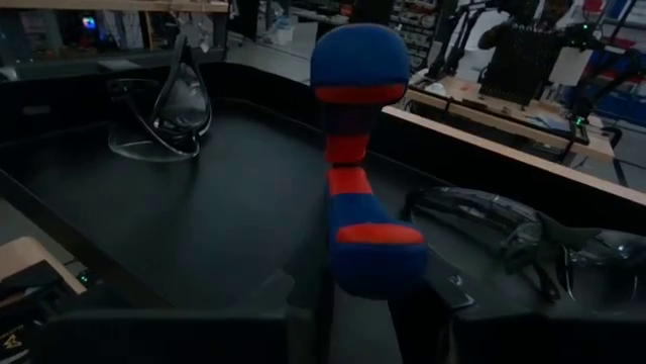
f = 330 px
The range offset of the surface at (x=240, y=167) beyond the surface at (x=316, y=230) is 4.4 cm.
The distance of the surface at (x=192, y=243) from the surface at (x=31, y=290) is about 53.0 cm.
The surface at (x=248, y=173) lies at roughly 23.8 cm from the camera.
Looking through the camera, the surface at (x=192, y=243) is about 17.1 cm away.
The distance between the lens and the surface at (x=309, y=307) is 6.1 cm.
